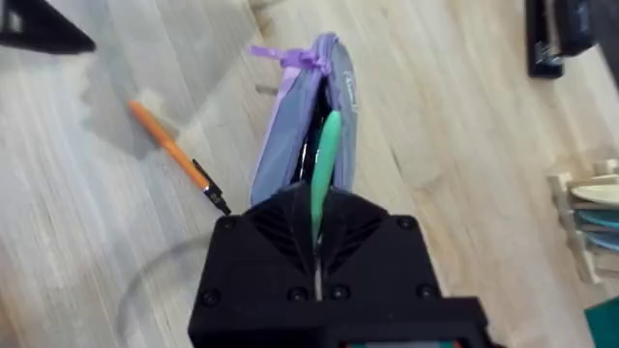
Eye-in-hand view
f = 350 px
Tell me the distance from the viewpoint to the wooden rack at (572, 224). In centimeters, please.
Answer:
40.1 centimeters
How far is the spot at (598, 98) from me, looking through this camera? In centimeters, please.
Answer:
44.5 centimeters
Is it more than 70 centimeters from the camera to the spot at (434, 206)? Reply YES or NO.
Answer:
NO
